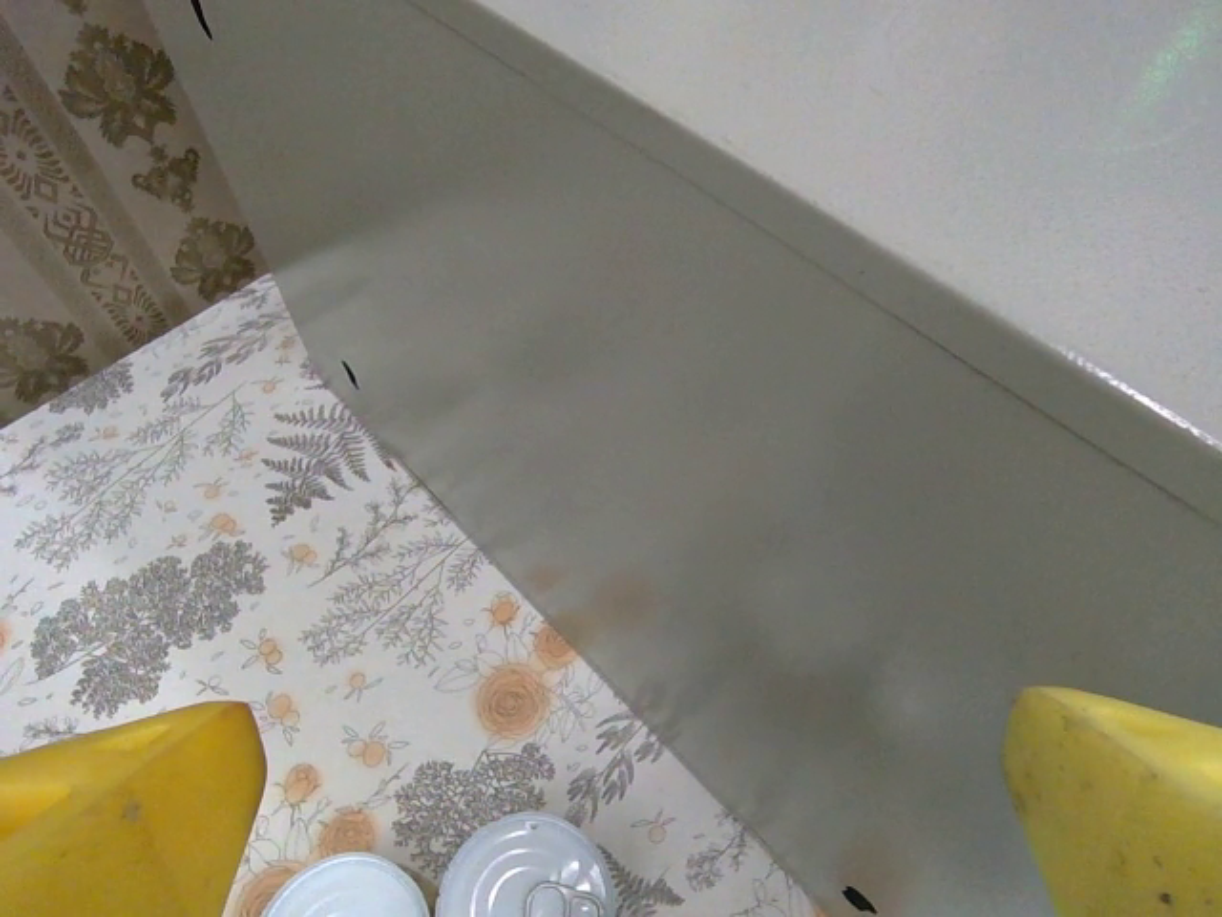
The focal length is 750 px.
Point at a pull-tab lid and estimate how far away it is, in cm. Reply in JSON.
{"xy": [527, 864], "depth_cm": 31.9}
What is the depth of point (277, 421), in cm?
51.7
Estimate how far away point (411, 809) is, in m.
0.38
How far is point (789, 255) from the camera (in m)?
0.13
